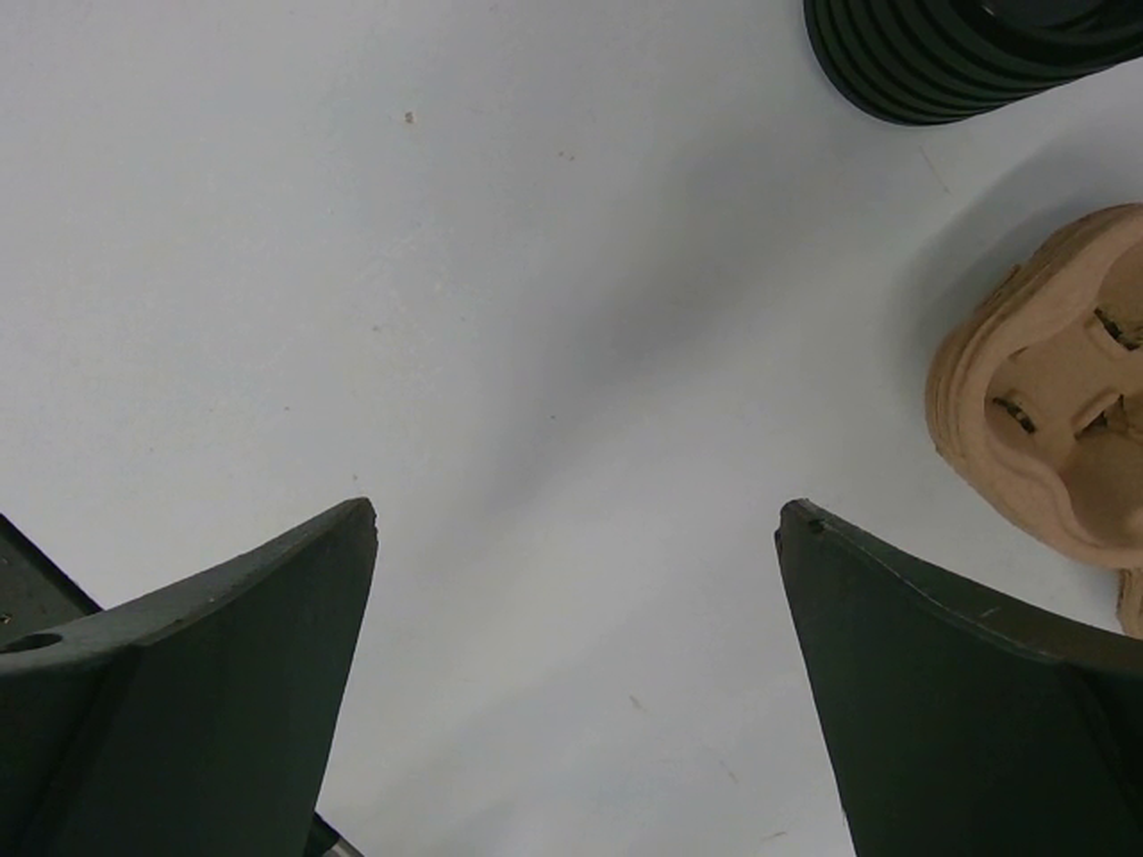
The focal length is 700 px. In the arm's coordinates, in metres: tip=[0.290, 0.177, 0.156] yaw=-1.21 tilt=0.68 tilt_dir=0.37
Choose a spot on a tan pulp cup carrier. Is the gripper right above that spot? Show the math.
Tan pulp cup carrier: at (1033, 397)
Spot straight below the gripper: (580, 402)
Gap right in the image: about 0.171 m
Gap up in the image: about 0.005 m
Image right, in the arm's axes = (cos(yaw), sin(yaw)) = (cos(-1.21), sin(-1.21)) = (0.353, -0.936)
Image up, in the arm's axes = (-sin(yaw), cos(yaw)) = (0.936, 0.353)
Move = gap right * image right + gap up * image up = 0.171 * (0.353, -0.936) + 0.005 * (0.936, 0.353) = (0.065, -0.158) m
New position = tip + move = (0.290, 0.177) + (0.065, -0.158) = (0.355, 0.019) m
Distance to move = sqrt(0.065^2 + (-0.158)^2) = 0.171 m
Lined up (within 0.02 m)? 0.171 >= 0.02, so no
